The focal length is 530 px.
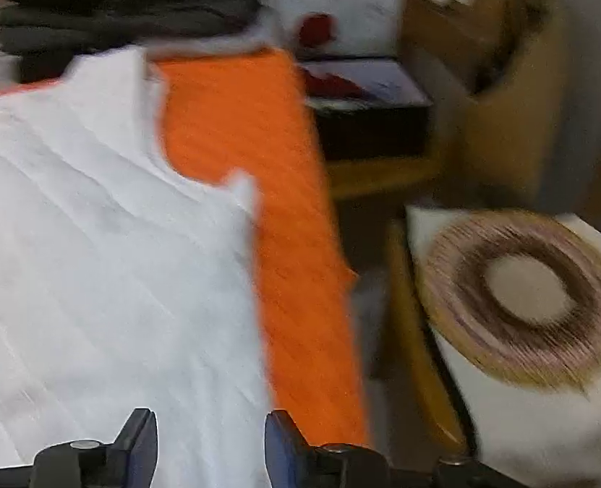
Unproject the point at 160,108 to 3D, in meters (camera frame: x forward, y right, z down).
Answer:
(0.498, -0.131, -0.132)

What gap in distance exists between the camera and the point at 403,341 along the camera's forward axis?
0.745 m

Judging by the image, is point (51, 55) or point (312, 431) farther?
point (51, 55)

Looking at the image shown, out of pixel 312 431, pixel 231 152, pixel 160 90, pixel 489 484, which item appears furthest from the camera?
pixel 160 90

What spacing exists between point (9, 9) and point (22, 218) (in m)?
0.377

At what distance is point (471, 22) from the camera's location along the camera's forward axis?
0.968m

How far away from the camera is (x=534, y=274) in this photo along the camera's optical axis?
810mm

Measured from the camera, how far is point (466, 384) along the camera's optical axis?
67.0cm

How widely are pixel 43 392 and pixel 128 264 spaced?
0.089m

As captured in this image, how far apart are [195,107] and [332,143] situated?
545mm

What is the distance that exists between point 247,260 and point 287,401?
8.1cm

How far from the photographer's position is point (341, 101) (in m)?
1.019

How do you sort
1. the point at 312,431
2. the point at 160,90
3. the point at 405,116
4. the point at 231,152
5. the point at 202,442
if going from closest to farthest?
the point at 202,442 → the point at 312,431 → the point at 231,152 → the point at 160,90 → the point at 405,116

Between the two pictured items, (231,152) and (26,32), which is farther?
(26,32)

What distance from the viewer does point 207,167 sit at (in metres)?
0.425

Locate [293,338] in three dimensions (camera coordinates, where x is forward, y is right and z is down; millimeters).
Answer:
(302, -3, 53)

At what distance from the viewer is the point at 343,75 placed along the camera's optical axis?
45.71 inches

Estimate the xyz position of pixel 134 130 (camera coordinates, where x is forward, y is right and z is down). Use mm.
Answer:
(435, -137, -98)

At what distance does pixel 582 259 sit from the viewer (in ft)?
2.727

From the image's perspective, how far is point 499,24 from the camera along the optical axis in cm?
82.7

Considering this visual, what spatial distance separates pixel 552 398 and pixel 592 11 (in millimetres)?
791

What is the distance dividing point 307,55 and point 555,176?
0.622 meters

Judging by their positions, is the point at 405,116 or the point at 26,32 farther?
the point at 405,116
